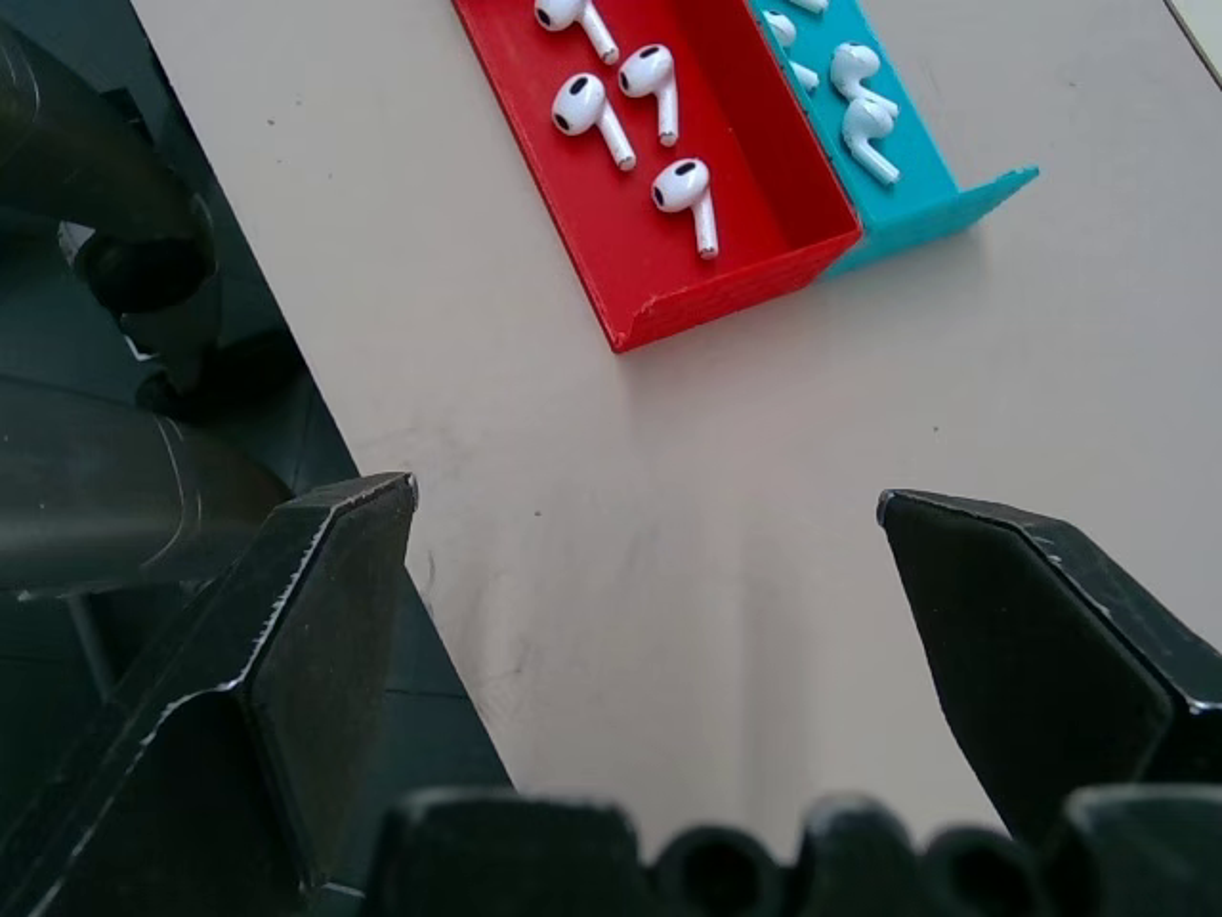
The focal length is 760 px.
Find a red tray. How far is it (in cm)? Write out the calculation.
Position in the image: (787, 220)
Edges: (539, 184), (782, 73)
Apparent size = √((782 - 539)² + (184 - 73)²) = 267 px
Real size ≈ 8.0 cm
Distance from the camera = focal length × real size / apparent size = 760 × 8.0 / 267 = 22.8 cm
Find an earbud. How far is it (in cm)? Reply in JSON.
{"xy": [680, 190], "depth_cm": 22.4}
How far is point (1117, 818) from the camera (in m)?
0.051
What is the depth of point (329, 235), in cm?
21.0
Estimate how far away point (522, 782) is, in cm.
18.5
